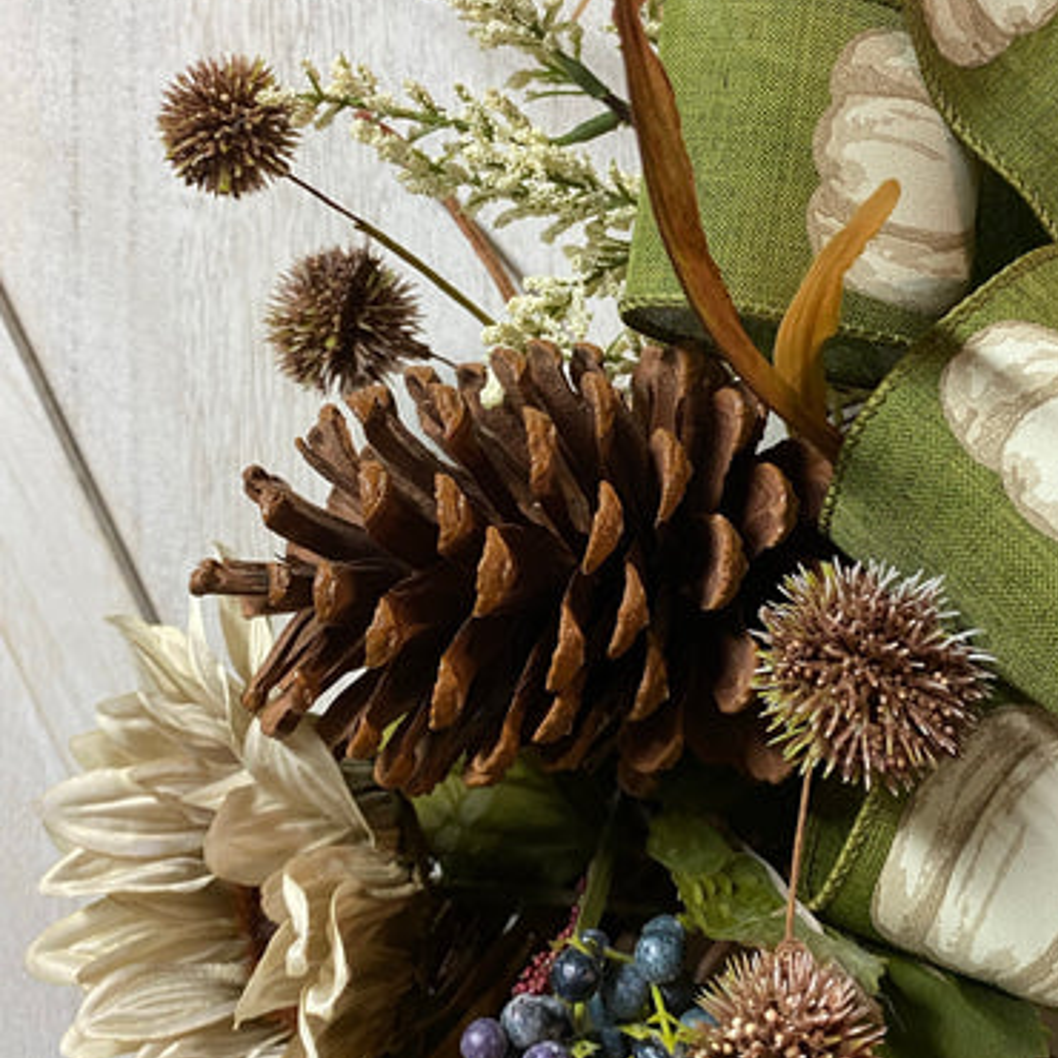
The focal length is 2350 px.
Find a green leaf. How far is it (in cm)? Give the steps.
Pixel: (744, 896)
Edge pixels: (650, 833), (879, 985)
Size in the image = √((879 - 650)² + (985 - 833)²) = 275 px
Real size ≈ 5.1 cm
Distance = focal length · real size / size in the image = 2350 · 5.1 / 275 = 43.6 cm
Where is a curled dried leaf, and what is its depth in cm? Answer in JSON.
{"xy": [684, 218], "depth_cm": 38.5}
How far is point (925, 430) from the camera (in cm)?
40.8
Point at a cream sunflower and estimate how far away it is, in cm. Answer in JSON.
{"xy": [218, 942], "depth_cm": 46.9}
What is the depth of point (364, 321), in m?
0.514
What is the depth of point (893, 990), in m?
0.432
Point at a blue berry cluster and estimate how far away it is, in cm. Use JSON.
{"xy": [596, 1033], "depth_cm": 43.4}
